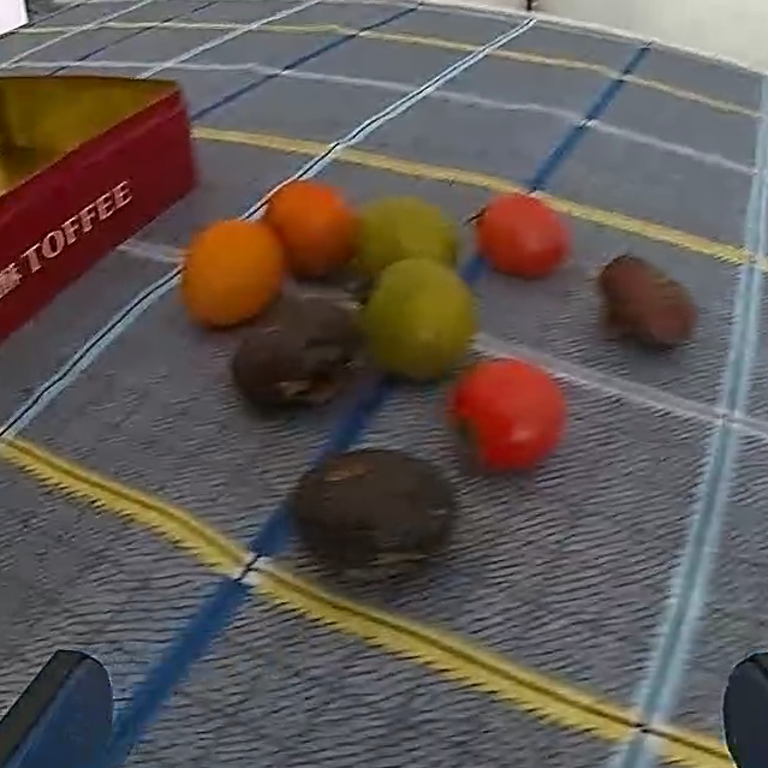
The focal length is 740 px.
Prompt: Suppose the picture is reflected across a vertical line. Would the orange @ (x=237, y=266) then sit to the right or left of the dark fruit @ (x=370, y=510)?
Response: right

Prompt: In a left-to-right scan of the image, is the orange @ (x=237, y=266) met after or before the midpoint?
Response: before

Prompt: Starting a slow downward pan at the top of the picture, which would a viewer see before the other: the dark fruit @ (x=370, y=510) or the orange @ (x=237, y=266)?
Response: the orange

